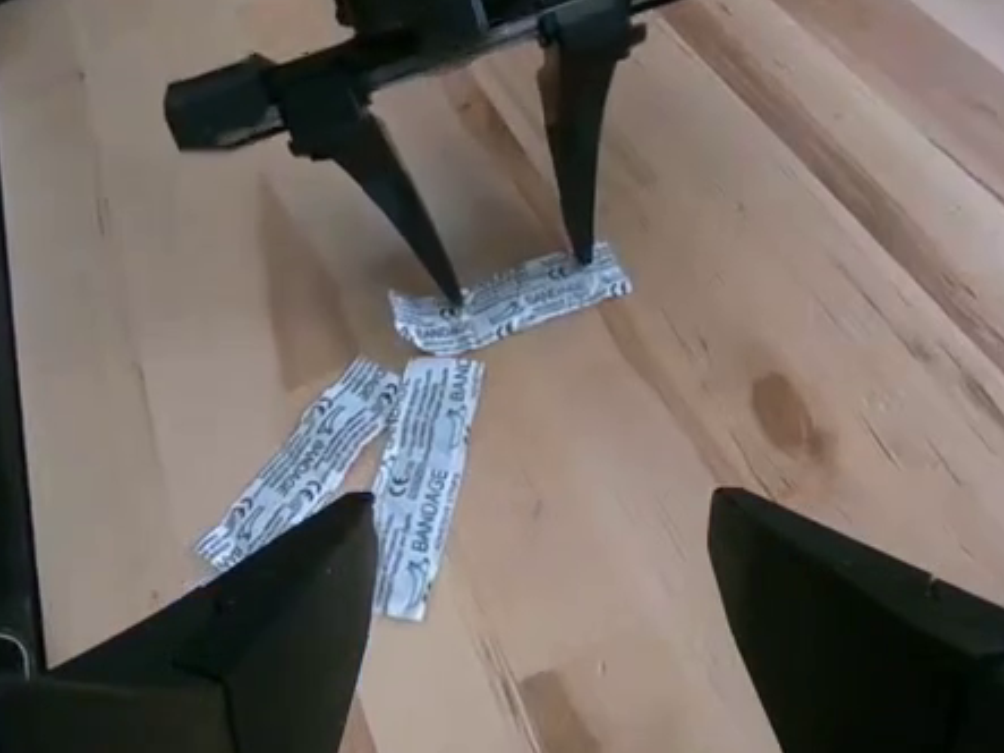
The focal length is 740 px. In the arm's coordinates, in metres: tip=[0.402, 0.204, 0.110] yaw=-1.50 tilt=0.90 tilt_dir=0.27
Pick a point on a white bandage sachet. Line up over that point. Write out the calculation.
White bandage sachet: at (554, 286)
Spot straight below the gripper: (623, 651)
Offset right in the picture ≈ -0.014 m
Offset up in the picture ≈ 0.128 m
Picture right, in the arm's axes = (cos(yaw), sin(yaw)) = (cos(-1.50), sin(-1.50)) = (0.071, -0.997)
Picture up, in the arm's axes = (-sin(yaw), cos(yaw)) = (0.997, 0.071)
Move = offset right * picture right + offset up * picture up = -0.014 * (0.071, -0.997) + 0.128 * (0.997, 0.071) = (0.127, 0.023) m
Goal = tip + move = (0.402, 0.204) + (0.127, 0.023) = (0.529, 0.227) m
Distance to move = sqrt(0.127^2 + 0.023^2) = 0.129 m
Lined up before moving (within 0.02 m)? 0.129 >= 0.02, so no
